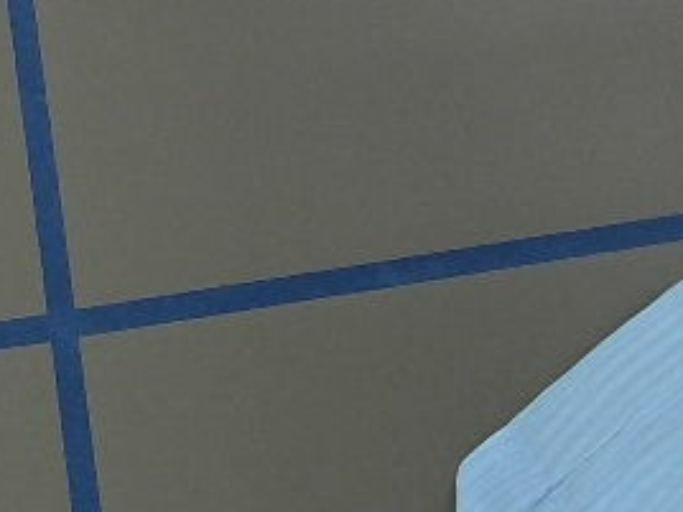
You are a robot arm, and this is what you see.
<question>Between the spot at (47, 205) and the spot at (595, 80), what's the distance, in cm? Return JSON.</question>
<answer>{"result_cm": 21.2}</answer>
<question>At what distance from the camera does the spot at (47, 205) appear, in cm? Return JSON.</question>
<answer>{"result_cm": 42.4}</answer>
<question>What's the depth to the spot at (146, 215), in cm? Return JSON.</question>
<answer>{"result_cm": 42.9}</answer>
